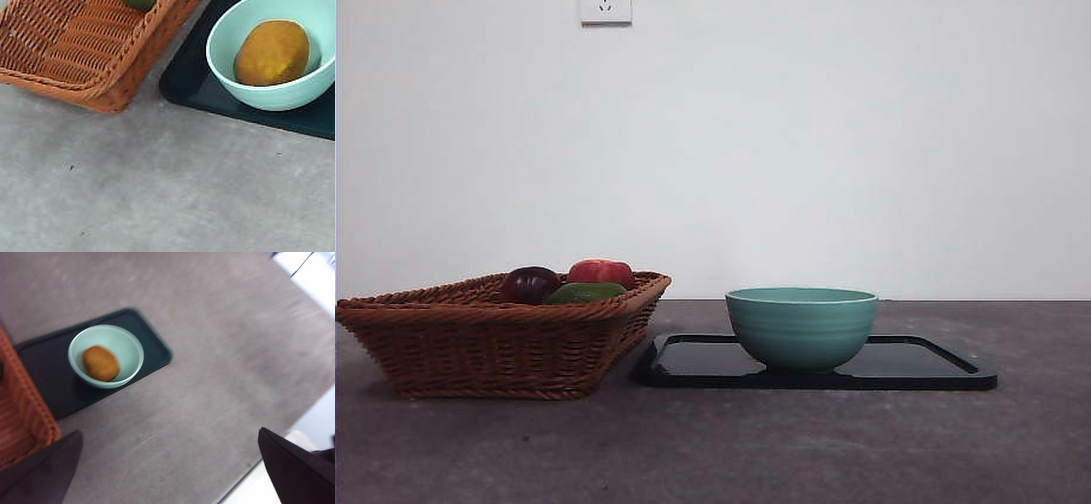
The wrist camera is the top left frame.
1. Estimate the camera's range to the mint-green bowl seen at (276, 4).
49.2 centimetres
2. how far away is the brownish-orange fruit seen at (270, 52) from the camera in this shot
45.6 centimetres
3. How far does the spot at (159, 116) lie from the point of view of this shot?
52.3 centimetres
4. Range to the spot at (193, 28)?
58.2 centimetres
5. Say the depth of the spot at (172, 48).
57.7 centimetres
6. between the spot at (230, 221) and the spot at (236, 118) which is further from camera
the spot at (236, 118)
7. how far the brownish-orange fruit seen at (270, 52) from the spot at (49, 27)
28.6 centimetres
